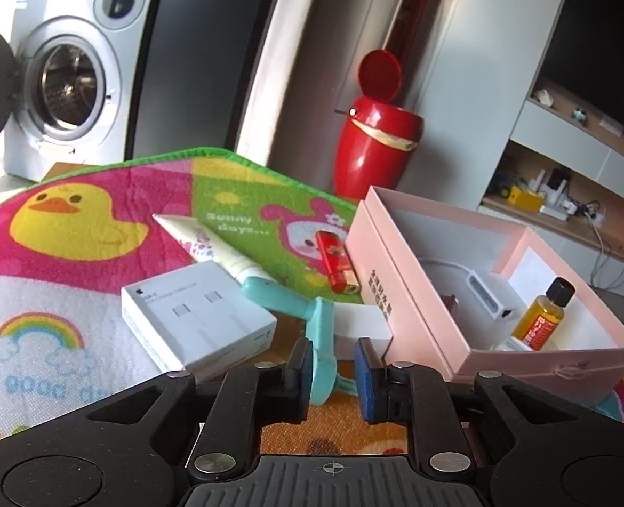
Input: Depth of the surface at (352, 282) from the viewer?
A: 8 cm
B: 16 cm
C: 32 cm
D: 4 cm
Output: C
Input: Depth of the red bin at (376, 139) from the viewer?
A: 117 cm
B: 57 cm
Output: A
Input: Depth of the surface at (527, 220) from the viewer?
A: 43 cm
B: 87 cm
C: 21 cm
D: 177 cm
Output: D
